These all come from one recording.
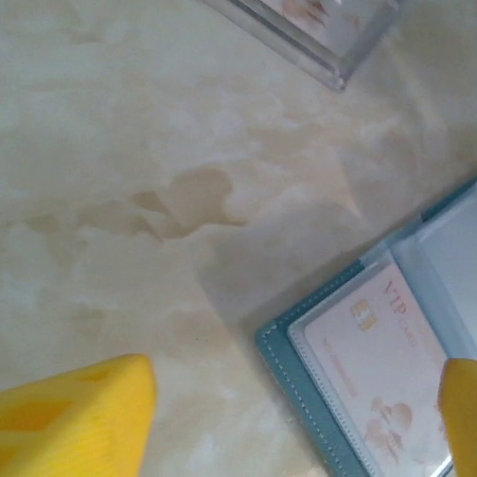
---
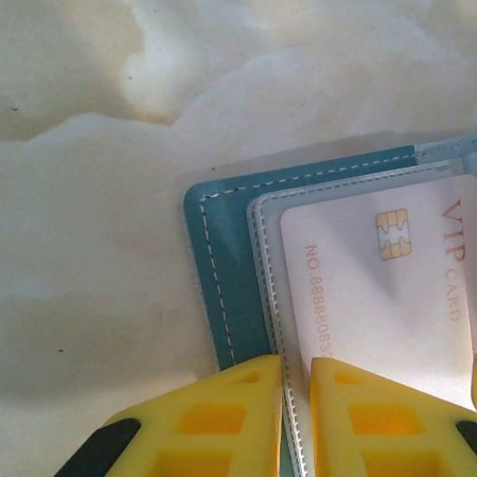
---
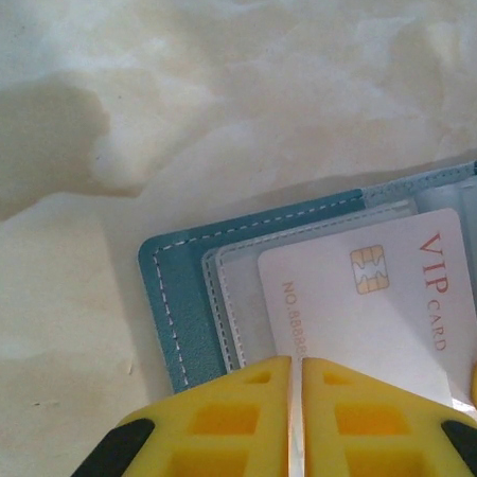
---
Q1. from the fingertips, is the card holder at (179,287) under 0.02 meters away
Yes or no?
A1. No

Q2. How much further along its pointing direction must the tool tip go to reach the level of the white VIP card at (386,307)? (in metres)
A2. 0.015 meters

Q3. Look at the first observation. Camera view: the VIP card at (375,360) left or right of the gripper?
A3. Right

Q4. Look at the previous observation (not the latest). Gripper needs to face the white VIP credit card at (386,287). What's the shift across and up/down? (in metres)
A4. Right by 0.021 meters; up by 0.016 meters

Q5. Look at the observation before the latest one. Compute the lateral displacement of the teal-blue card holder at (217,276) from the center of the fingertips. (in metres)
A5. Left by 0.017 meters

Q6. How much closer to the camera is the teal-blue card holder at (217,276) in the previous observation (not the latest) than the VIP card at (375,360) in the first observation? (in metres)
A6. 0.087 meters

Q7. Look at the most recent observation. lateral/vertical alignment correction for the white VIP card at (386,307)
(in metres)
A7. Right by 0.022 meters; up by 0.009 meters

